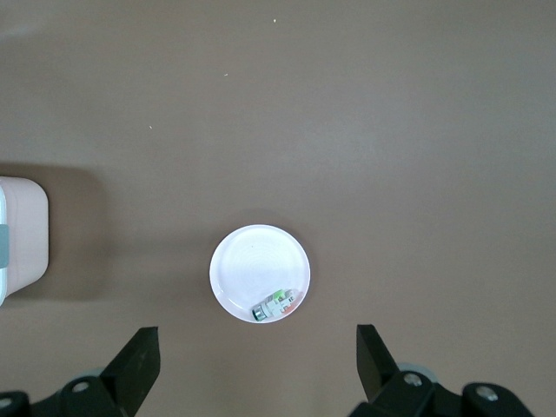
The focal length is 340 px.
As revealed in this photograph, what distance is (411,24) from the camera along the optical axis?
59.5 cm

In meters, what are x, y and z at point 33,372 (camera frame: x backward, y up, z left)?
(-0.651, -0.317, 0.482)

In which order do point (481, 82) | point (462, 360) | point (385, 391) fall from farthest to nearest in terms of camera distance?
point (462, 360) → point (481, 82) → point (385, 391)

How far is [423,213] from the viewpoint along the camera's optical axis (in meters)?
0.620

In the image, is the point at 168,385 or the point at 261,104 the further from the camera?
the point at 168,385

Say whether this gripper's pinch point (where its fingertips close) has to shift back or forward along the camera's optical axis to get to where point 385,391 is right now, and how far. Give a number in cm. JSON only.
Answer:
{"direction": "back", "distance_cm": 6.2}

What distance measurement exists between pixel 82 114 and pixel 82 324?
15.72 inches

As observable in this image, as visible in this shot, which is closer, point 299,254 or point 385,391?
point 385,391

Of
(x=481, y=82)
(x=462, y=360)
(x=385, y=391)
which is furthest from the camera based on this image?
(x=462, y=360)

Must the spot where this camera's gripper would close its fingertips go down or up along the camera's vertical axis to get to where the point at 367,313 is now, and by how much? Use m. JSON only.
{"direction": "down", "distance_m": 0.136}

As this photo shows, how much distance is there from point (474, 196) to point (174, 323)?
2.011ft

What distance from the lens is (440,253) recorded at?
0.625 metres

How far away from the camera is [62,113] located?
2.017ft

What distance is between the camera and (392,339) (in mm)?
638

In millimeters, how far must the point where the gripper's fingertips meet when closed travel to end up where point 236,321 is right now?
506

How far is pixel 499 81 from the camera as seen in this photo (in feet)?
1.970

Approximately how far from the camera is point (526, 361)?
2.094 feet

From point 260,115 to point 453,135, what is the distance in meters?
0.353

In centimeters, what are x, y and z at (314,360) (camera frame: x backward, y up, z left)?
(-64.3, -28.9, -6.5)

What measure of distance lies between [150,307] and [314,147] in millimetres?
433

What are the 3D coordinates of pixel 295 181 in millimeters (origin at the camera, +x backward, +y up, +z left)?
(-619, 53, -29)

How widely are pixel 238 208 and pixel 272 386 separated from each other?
1.154ft

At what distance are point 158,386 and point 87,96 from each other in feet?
1.856

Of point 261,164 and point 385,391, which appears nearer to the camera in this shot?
point 385,391

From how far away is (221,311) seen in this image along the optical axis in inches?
25.15

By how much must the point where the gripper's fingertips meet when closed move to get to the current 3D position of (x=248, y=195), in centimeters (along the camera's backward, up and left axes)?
(-45.8, 8.7, 4.7)

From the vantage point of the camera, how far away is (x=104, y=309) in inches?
25.23
